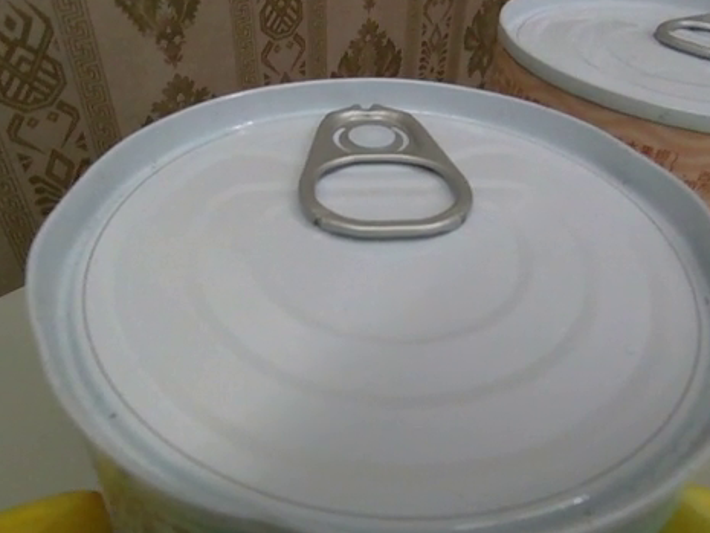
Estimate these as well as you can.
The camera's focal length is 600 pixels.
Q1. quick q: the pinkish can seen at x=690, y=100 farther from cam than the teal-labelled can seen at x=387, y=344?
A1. Yes

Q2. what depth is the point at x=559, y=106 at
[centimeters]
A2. 10.3 centimetres

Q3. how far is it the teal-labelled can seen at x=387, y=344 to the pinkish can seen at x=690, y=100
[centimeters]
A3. 7.5 centimetres

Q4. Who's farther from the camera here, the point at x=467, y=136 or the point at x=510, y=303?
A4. The point at x=467, y=136

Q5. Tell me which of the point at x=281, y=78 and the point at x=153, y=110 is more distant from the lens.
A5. The point at x=281, y=78

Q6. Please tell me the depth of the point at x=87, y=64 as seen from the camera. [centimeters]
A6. 28.0 centimetres

